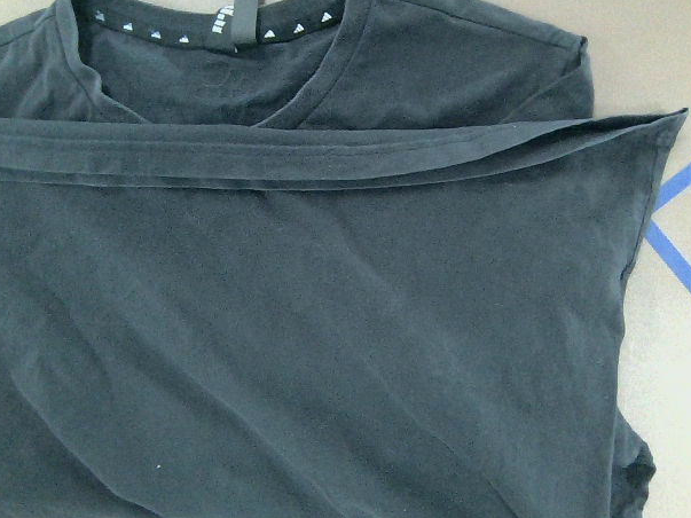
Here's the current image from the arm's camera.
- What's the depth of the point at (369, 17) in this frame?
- Roughly 0.333 m
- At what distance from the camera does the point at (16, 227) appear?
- Roughly 0.359 m
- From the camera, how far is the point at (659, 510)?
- Roughly 0.331 m
